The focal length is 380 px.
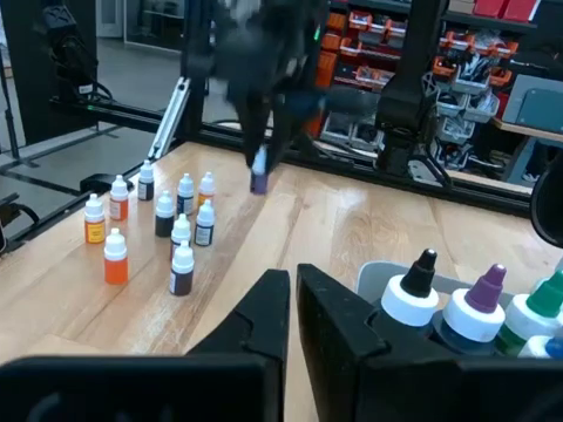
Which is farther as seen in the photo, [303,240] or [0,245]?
[303,240]

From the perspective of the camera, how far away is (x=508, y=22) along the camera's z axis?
73.55 inches

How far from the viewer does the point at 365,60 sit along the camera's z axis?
219.1 centimetres

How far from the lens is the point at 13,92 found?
2.303 metres

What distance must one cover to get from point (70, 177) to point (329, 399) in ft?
8.464

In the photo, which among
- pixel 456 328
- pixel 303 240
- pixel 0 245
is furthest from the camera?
pixel 303 240

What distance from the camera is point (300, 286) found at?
99 mm

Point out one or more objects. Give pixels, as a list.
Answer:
- tray (378,281)

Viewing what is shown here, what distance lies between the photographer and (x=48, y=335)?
252 mm

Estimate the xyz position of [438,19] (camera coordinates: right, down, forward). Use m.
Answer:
(0.209, -0.257, 0.521)

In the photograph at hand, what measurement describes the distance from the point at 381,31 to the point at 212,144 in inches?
69.33

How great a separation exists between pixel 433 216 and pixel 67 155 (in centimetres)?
267.1

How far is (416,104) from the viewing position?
554 millimetres

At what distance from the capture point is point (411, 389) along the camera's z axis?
46 millimetres

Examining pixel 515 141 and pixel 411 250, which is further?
pixel 515 141

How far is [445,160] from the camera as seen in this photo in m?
2.189

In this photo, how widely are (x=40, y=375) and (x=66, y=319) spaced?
27.9 centimetres

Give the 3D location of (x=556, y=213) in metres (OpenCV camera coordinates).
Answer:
(0.262, 0.003, 0.378)
